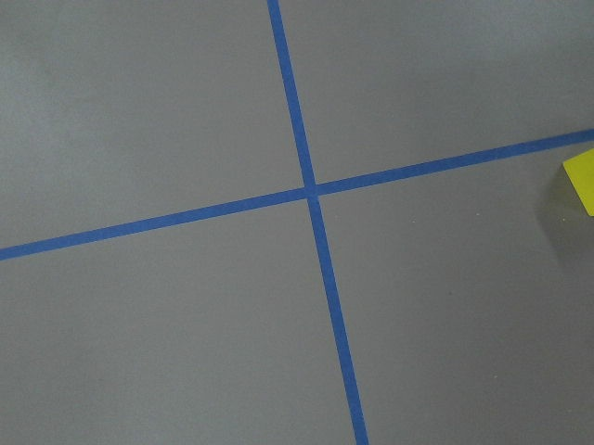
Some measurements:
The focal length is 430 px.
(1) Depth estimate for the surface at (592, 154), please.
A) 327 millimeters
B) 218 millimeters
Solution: A) 327 millimeters
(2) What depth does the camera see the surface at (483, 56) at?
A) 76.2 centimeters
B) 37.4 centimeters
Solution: B) 37.4 centimeters
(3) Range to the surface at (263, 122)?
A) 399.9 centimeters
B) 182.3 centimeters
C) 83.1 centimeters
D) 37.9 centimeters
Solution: D) 37.9 centimeters
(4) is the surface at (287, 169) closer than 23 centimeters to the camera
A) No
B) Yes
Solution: A) No
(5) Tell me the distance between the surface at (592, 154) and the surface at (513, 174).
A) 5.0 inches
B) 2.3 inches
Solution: B) 2.3 inches
